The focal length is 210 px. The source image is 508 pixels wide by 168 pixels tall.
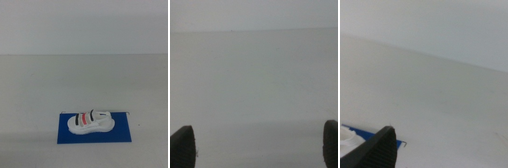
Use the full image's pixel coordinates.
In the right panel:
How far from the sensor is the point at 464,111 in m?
0.455

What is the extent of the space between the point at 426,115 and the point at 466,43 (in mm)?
246

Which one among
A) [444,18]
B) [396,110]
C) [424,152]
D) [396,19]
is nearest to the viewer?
[424,152]

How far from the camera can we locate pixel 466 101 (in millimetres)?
479

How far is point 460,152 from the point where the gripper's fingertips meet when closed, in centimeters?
28.1

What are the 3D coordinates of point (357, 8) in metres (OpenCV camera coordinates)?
(-0.190, -0.218, 0.641)

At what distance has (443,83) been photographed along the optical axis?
0.532 meters

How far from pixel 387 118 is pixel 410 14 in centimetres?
30.2

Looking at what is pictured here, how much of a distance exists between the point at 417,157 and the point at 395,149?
27.4 cm

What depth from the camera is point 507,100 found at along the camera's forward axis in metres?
0.477

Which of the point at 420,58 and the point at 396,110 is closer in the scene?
the point at 396,110

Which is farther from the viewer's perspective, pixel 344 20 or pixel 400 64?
pixel 344 20

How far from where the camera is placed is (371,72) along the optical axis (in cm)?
57.5

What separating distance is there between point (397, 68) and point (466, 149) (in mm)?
301

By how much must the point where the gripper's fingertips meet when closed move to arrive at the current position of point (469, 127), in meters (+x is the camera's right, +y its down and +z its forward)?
(0.071, 0.055, 0.304)

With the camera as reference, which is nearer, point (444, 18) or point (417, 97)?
point (417, 97)

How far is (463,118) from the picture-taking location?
438 mm

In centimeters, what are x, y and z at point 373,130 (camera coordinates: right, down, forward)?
(-9.8, 9.1, 42.4)

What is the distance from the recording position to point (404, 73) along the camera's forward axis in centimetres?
56.8

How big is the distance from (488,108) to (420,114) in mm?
152

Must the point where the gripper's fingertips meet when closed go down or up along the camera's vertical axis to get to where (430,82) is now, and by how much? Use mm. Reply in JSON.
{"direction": "up", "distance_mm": 36}

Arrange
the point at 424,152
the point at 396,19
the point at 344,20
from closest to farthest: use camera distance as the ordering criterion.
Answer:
1. the point at 424,152
2. the point at 396,19
3. the point at 344,20

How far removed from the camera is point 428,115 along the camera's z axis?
44.9cm

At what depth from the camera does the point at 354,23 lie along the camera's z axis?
0.676 metres

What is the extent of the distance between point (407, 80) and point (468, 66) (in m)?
0.179

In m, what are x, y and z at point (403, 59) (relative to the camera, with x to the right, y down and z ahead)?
(-0.059, -0.069, 0.618)

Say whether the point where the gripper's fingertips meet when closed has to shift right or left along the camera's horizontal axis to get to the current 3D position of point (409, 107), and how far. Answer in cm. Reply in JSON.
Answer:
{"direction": "left", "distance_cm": 5.1}
